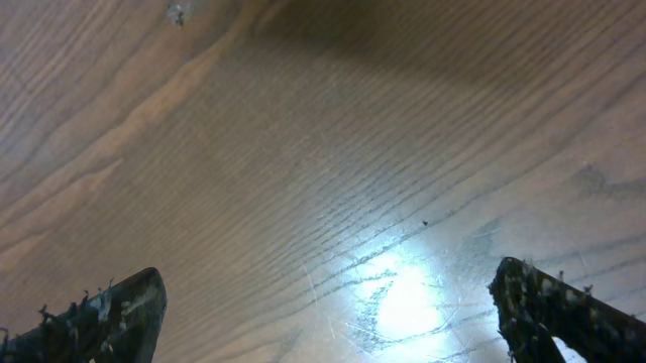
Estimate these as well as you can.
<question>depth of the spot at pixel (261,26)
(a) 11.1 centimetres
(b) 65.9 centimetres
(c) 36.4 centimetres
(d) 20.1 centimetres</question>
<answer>(d)</answer>
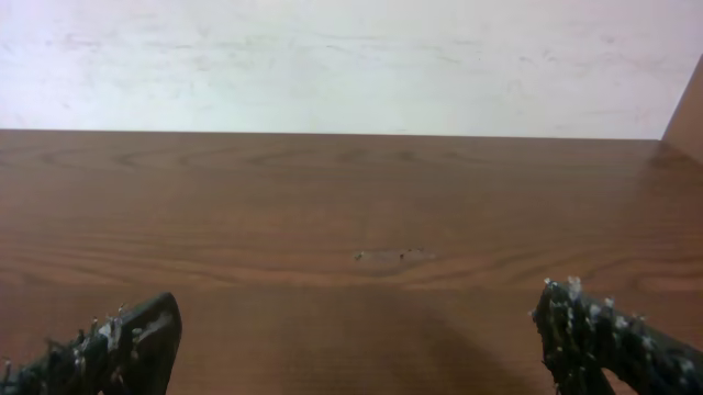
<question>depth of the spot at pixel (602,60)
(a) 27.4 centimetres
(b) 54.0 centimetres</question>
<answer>(b)</answer>
